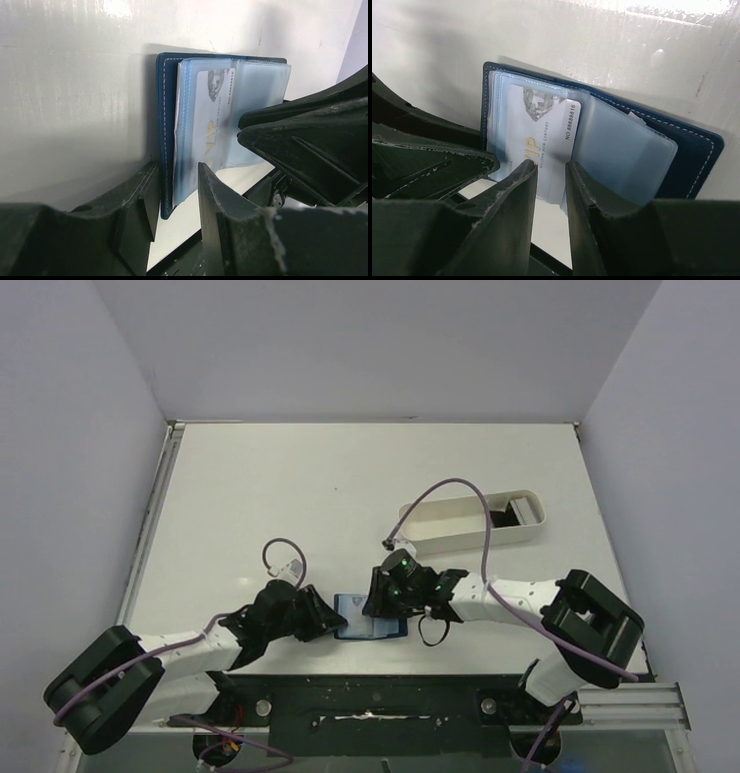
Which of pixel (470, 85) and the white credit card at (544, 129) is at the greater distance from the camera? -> The farther one is pixel (470, 85).
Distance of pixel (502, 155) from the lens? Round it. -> The depth is 19 cm.
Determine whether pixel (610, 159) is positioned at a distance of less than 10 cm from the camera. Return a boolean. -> False
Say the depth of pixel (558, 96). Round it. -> Approximately 14 cm.
